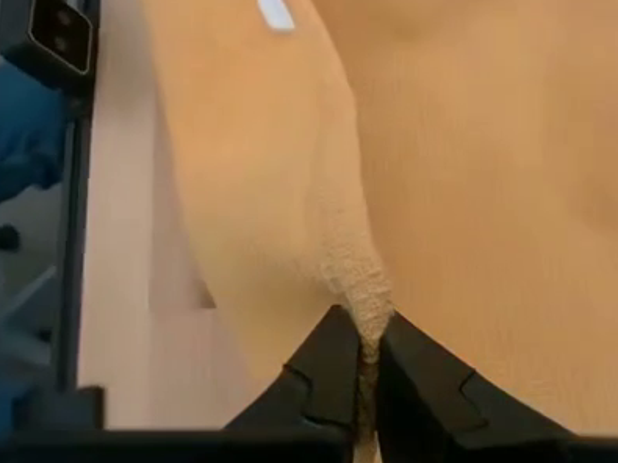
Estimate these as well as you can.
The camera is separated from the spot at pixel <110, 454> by 3.5 centimeters.
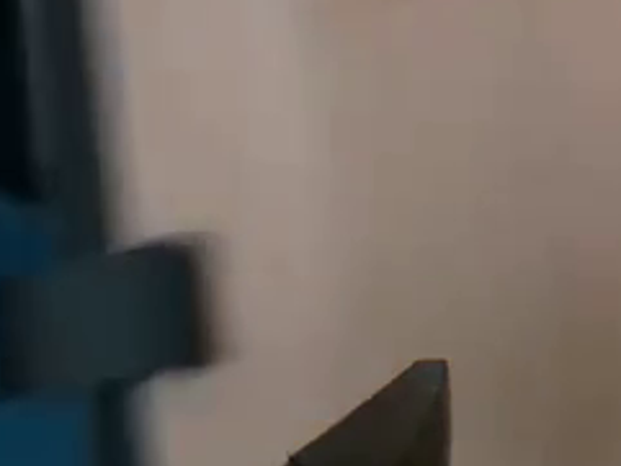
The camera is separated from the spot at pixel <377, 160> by 14.5 centimeters.
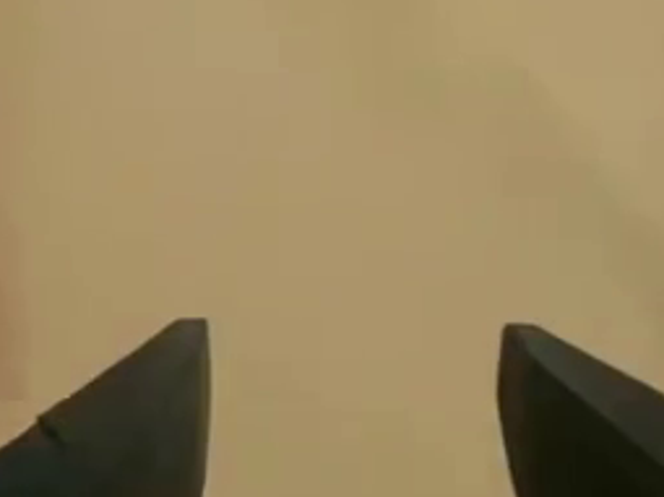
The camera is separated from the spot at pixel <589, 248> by 25.8 centimeters.
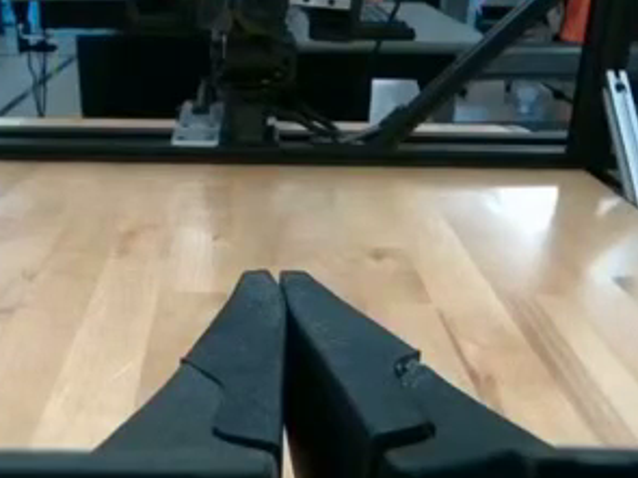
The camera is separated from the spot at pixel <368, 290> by 50.2 centimeters.
